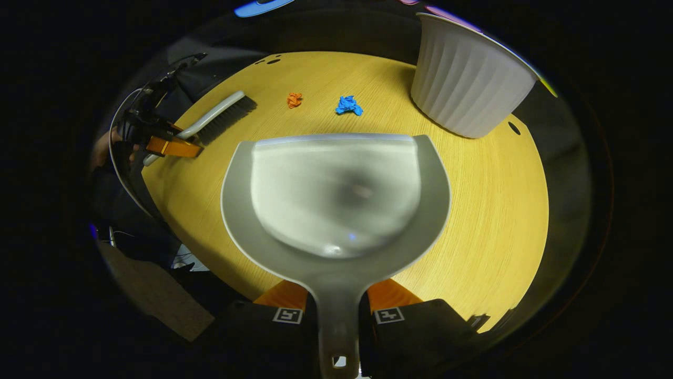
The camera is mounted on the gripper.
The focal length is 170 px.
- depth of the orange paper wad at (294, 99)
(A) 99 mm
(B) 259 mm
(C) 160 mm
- B
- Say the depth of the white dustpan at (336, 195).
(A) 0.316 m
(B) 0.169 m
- B
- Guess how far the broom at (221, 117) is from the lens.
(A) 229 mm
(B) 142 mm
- A
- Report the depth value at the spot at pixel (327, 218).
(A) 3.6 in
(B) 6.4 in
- B
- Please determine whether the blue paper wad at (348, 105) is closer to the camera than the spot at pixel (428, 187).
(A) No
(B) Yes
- A
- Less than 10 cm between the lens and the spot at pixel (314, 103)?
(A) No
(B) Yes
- A
